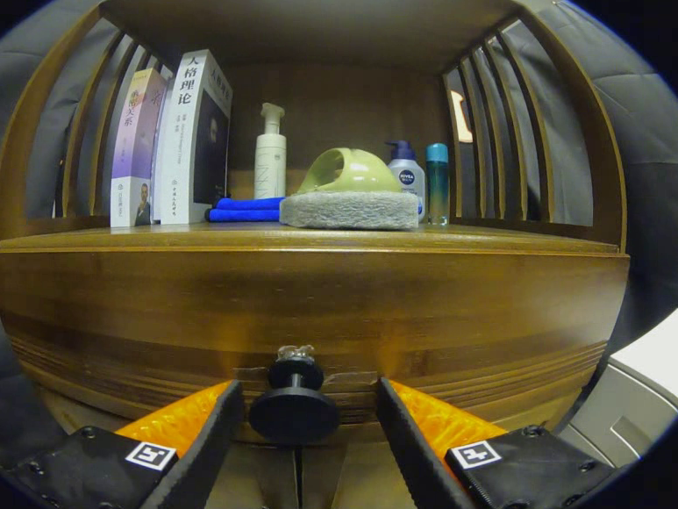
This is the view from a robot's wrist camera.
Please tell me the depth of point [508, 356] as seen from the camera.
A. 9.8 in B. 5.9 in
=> B
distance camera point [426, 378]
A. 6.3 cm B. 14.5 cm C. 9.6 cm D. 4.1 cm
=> B
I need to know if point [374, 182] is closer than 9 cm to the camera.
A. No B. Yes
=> A
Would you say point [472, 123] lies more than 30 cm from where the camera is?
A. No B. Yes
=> B
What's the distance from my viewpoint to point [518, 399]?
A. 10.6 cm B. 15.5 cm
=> B
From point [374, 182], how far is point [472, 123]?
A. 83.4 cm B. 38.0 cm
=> B
